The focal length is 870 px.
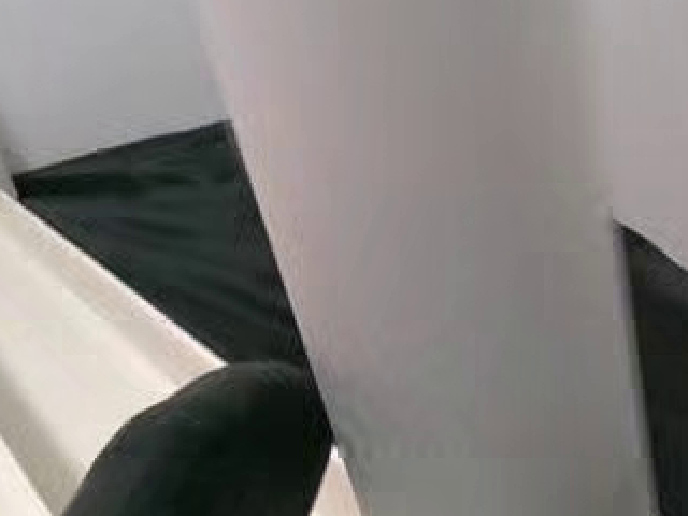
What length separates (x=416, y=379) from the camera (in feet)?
0.284

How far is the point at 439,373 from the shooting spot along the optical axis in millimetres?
85

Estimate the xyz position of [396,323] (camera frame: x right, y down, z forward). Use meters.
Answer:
(0.005, 0.006, 0.085)

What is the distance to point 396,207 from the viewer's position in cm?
8.2

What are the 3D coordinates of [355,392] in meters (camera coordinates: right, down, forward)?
(0.001, 0.014, 0.091)

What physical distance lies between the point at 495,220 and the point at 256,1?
2.9cm

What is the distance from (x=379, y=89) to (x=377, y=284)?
0.022 meters

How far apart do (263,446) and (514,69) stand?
1.62 inches

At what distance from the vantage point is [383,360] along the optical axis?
0.286 ft

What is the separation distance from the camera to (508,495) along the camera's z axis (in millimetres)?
89

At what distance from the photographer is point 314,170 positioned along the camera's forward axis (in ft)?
0.258

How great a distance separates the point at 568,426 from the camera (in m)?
0.089

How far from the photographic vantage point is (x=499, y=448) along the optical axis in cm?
8.7

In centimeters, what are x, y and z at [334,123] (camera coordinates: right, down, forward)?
(-0.1, -1.1, 7.3)

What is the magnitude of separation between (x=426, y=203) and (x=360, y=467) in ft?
0.106

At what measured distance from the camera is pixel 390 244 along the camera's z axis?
83 millimetres
